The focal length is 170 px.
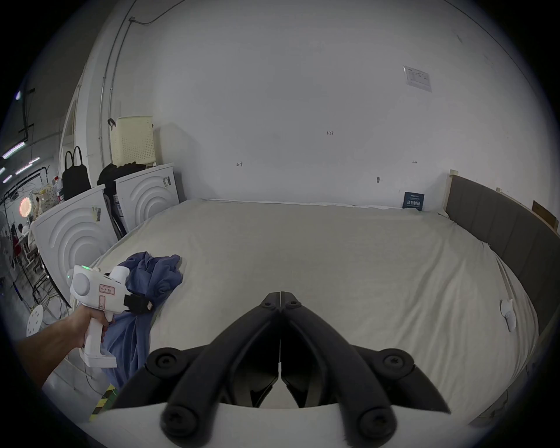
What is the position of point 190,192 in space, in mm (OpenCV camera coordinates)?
(-836, -289, 1372)

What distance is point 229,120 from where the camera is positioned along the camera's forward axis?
1023 mm

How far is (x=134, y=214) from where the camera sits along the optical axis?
0.844 meters

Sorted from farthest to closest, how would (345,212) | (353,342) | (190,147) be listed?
(190,147) → (345,212) → (353,342)

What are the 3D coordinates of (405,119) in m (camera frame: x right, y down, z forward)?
(0.823, -0.690, 0.737)

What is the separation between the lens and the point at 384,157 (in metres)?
0.892

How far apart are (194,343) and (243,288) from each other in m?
0.196

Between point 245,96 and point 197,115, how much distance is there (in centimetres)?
44.0

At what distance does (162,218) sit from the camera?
874 mm

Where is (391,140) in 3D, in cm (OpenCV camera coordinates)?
(72.3, -54.7, 83.1)

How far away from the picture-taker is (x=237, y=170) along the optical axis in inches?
46.29

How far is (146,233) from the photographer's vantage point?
2.294 ft

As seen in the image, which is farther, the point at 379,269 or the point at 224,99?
the point at 224,99

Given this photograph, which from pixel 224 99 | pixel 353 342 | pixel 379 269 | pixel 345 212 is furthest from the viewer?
pixel 224 99

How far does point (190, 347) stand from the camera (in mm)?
254

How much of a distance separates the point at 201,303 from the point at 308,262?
0.338 meters

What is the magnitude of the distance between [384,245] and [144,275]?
0.837 m

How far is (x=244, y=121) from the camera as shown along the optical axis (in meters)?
1.007

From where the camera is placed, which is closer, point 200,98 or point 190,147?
point 200,98

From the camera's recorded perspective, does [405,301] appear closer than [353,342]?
No

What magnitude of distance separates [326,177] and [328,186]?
6.4cm

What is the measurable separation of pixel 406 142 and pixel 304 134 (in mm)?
699

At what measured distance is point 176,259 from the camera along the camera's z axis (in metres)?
0.503
